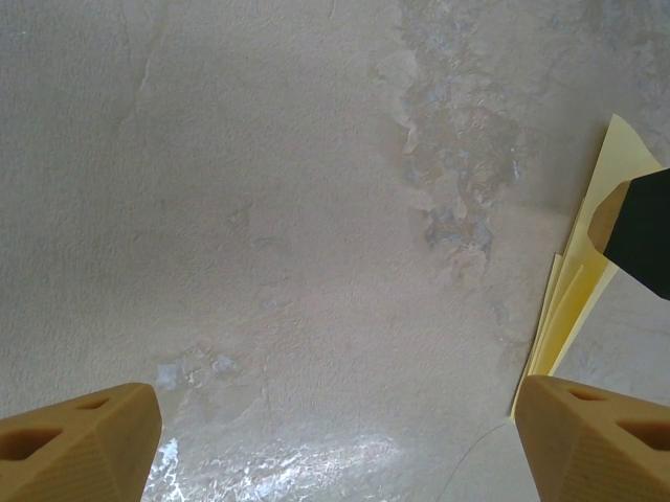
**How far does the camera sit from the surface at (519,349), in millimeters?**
220 mm or so.

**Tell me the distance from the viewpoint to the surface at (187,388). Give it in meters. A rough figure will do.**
Its depth is about 0.15 m.

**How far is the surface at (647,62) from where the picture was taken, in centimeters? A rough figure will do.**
28 cm from the camera.

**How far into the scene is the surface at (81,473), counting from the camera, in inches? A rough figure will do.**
I'd estimate 3 in.

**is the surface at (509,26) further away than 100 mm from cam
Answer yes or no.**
yes

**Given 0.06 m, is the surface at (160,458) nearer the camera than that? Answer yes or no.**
no

